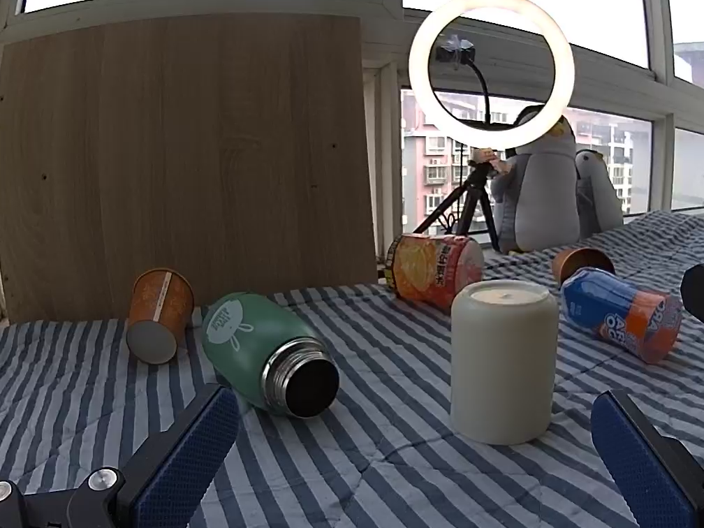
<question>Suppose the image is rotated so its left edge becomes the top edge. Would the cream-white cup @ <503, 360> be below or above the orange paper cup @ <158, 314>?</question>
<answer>below</answer>
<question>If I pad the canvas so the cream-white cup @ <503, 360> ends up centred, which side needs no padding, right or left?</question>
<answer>left</answer>
